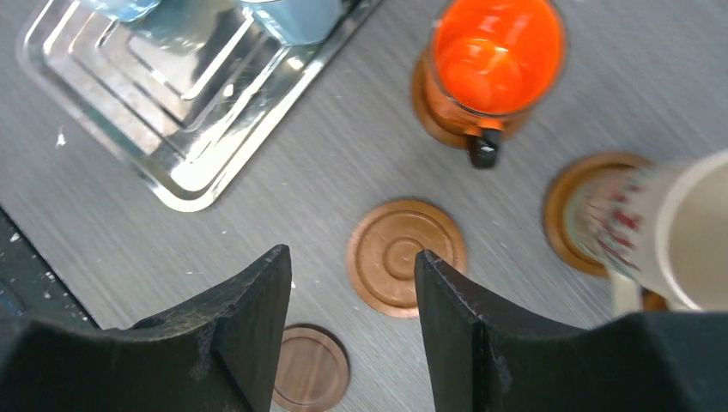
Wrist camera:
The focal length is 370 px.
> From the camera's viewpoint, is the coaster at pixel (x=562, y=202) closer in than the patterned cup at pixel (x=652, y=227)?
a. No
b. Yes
a
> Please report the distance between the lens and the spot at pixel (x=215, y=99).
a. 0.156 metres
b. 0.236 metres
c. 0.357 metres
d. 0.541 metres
c
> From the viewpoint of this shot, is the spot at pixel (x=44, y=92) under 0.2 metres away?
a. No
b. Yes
a
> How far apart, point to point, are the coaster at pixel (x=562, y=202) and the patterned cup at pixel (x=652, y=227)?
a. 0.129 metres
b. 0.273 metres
a
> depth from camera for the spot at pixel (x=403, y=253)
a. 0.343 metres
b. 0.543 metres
a
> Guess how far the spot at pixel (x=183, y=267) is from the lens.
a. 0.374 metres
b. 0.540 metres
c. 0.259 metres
a
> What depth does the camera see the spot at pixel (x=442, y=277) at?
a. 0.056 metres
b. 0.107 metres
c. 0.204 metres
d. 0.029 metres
b
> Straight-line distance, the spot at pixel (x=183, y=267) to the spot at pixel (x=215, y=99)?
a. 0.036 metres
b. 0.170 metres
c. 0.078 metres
b
